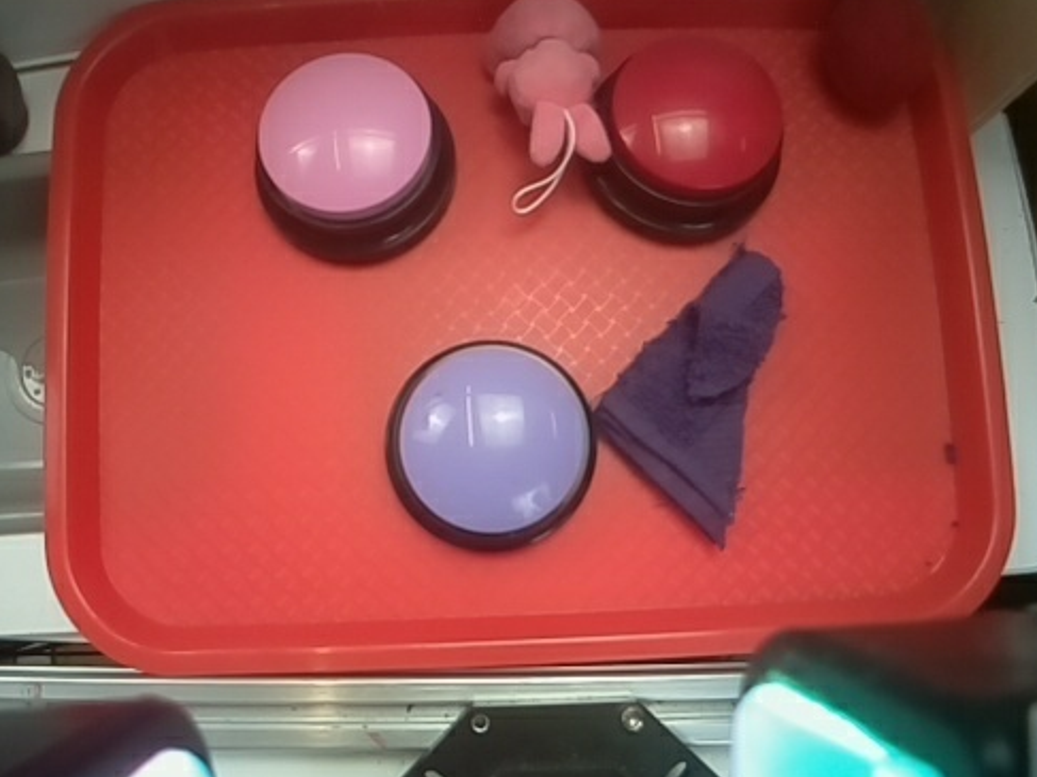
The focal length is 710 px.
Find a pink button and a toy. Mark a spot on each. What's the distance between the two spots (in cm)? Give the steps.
Pink button: at (348, 141), depth ≈ 27.5 cm
Toy: at (548, 67), depth ≈ 27.6 cm
Difference in the image plane ≈ 8.6 cm
Depth difference = 27.6 - 27.5 = 0.1 cm
Distance = √(difference in the image plane² + depth difference²) = √(8.6² + 0.1²) = 8.6 cm
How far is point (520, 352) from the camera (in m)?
0.279
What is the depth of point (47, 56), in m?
0.314
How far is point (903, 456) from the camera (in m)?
0.304
